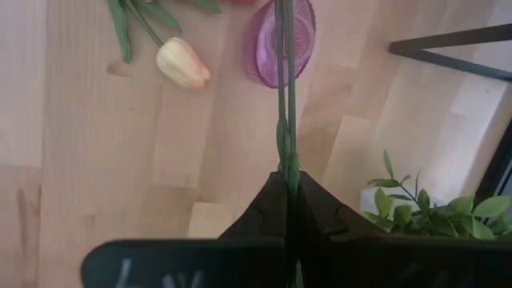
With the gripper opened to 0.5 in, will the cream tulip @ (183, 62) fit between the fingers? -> No.
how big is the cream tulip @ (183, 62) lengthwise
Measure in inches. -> 1.8
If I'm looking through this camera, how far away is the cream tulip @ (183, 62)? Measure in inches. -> 8.1
